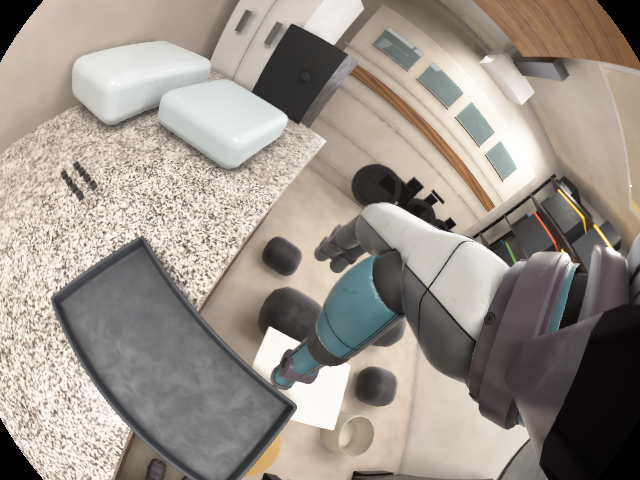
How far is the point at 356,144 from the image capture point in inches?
93.18

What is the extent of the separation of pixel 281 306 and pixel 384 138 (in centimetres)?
207.6

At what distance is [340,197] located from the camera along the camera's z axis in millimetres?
2804

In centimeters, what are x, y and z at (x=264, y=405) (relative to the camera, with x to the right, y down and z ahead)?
(-12.7, 37.8, 39.4)

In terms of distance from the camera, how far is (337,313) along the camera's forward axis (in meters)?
0.103

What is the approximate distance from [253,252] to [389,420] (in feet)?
6.235

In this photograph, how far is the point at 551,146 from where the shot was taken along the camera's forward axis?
150.8 centimetres

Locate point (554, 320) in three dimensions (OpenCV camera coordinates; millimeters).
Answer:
(59, 20, 30)

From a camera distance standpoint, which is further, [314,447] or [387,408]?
[387,408]

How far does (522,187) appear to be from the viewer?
1.959 m

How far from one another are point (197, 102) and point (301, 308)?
46.45 inches

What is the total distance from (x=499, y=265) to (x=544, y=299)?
30 mm

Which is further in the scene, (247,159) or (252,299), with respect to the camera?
(252,299)

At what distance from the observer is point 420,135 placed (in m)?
2.093

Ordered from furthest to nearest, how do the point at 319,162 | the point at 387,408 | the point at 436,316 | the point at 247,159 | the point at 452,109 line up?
the point at 319,162 > the point at 452,109 > the point at 387,408 > the point at 247,159 > the point at 436,316

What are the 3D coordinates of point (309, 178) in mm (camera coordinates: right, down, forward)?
(-129, -758, 2648)

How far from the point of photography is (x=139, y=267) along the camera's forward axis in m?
0.400

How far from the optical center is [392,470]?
43.58 inches

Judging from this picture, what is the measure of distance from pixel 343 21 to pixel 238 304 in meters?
2.358

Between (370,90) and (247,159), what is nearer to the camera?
(247,159)

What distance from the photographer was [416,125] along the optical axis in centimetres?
201.4

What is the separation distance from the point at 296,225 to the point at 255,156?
4.079 ft

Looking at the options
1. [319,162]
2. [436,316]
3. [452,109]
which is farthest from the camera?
[319,162]
